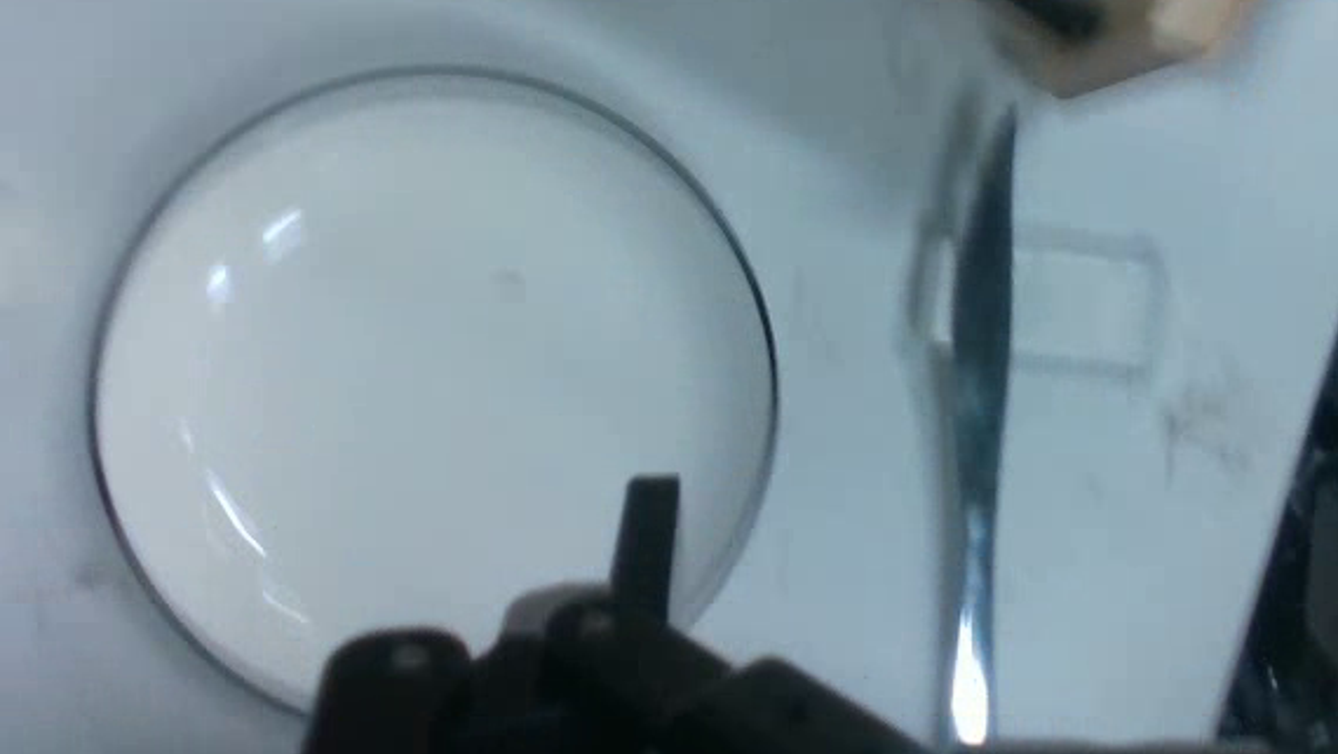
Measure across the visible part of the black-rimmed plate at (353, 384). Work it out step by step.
Physical size ≈ 18.4 cm
Opposite edges: (91, 451), (759, 289)
Size in pixels = √((759 − 91)² + (451 − 289)²) = 687 px
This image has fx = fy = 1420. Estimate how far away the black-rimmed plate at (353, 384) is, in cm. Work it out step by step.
Depth = focal length × physical size ÷ size in pixels = 1420 × 18.4 ÷ 687 = 38.0 cm
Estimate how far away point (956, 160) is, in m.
0.414
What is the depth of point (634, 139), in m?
0.405
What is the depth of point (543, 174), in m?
0.402
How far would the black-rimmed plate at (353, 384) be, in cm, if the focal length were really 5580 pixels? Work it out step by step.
Depth = focal length × physical size ÷ size in pixels = 5580 × 18.4 ÷ 687 = 149.4 cm
